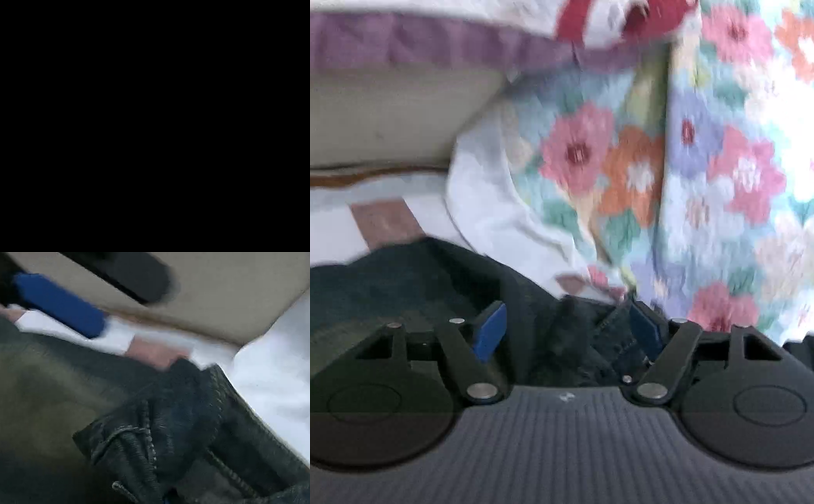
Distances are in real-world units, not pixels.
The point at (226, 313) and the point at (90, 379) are 22 cm apart.
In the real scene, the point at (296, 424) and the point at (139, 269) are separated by 26 cm, point to point.
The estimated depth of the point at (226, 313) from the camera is 41 cm.
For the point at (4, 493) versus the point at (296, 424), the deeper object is the point at (296, 424).
